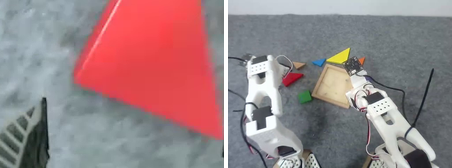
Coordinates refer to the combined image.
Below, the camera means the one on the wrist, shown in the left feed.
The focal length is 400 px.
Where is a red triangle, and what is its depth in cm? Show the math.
Location: (154, 27)
Endpoints: (92, 33), (203, 13)
Span in the image = √((203 - 92)² + (33 - 13)²) = 113 px
Actual span ≈ 4.4 cm
Distance from the camera = focal length × actual span / span in the image = 400 × 4.4 / 113 = 15.6 cm
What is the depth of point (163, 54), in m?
0.157
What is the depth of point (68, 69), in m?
0.153
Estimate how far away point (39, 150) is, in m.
0.118
